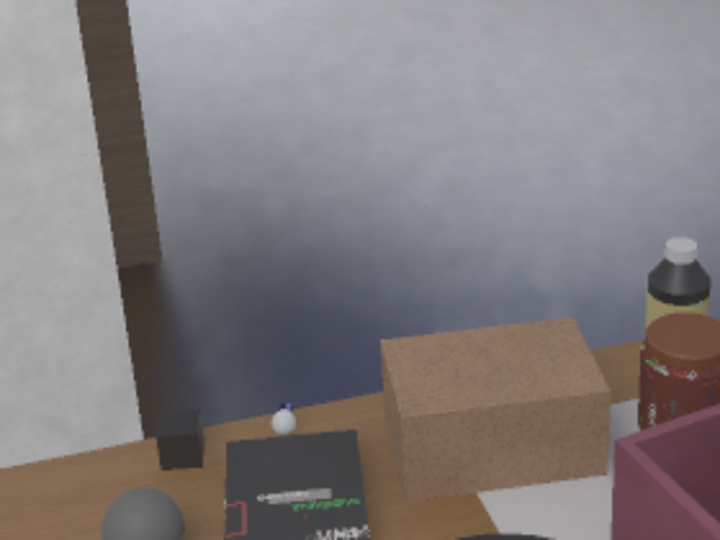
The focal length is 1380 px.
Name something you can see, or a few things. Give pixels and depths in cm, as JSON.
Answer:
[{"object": "book", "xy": [297, 510], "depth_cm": 116.2}, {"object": "block", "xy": [181, 441], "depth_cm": 125.1}]

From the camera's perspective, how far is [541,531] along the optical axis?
3.805 feet

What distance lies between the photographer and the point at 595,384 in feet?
3.881

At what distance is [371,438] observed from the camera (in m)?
1.288

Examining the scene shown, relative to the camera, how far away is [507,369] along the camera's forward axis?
1.211m

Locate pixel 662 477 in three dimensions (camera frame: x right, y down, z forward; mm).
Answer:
(225, 154, 1022)

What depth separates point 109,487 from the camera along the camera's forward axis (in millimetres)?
1249

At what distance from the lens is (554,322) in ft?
4.178

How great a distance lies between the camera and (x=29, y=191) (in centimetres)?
213.5

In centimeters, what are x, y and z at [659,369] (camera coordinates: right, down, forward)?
(26.4, 8.7, 120.8)

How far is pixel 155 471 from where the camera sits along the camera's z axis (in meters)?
1.265
